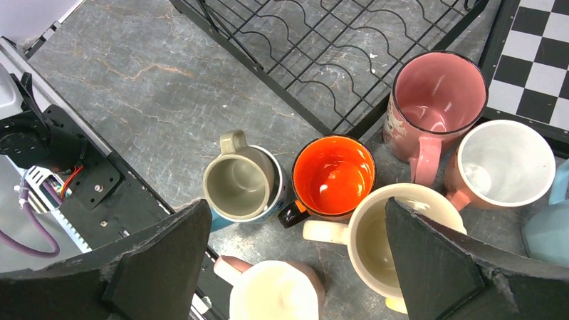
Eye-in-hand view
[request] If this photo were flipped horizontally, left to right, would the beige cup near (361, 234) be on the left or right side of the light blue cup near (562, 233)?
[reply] right
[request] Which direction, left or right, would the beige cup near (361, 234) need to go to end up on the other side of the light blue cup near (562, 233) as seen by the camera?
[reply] right
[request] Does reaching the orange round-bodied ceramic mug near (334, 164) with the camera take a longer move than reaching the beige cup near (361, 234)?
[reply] yes
